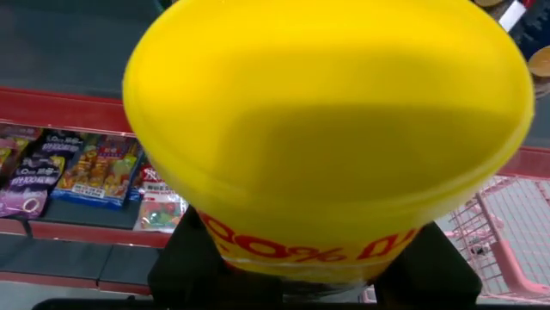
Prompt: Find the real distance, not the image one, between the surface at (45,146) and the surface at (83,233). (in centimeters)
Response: The vector from the surface at (45,146) to the surface at (83,233) has a length of 26 centimeters.

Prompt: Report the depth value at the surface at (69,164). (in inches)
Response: The surface at (69,164) sits 27 inches from the camera.

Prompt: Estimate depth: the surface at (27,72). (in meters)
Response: The surface at (27,72) has a depth from the camera of 0.30 meters.

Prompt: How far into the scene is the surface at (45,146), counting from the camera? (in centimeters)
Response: The z-distance from the camera to the surface at (45,146) is 72 centimeters.

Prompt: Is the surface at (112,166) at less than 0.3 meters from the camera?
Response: no

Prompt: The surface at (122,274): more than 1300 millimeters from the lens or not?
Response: no

